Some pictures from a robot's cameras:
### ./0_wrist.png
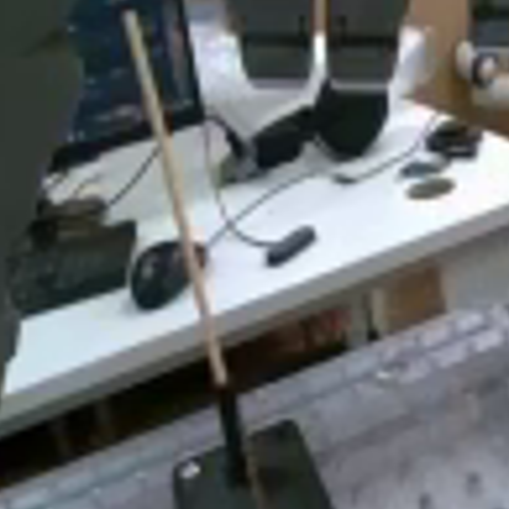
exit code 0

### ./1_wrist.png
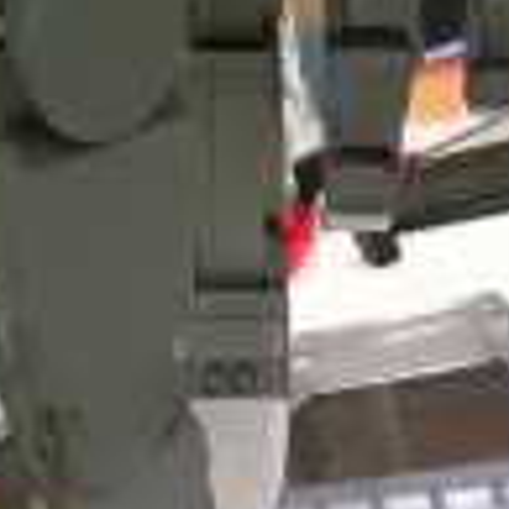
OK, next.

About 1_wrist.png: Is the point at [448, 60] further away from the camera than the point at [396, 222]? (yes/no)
Yes.
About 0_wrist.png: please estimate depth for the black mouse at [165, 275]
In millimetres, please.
777
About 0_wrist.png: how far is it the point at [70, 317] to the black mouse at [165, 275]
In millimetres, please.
118
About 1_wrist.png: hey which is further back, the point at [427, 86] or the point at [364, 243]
point at [427, 86]
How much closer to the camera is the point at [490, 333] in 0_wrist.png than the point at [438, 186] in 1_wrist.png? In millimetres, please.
363
